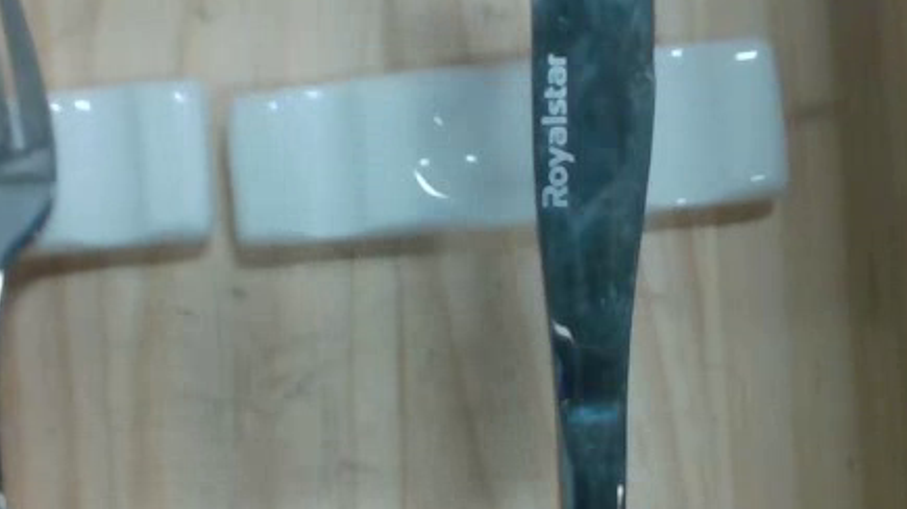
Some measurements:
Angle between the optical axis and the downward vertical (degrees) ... 7
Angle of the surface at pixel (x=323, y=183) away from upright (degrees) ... 86
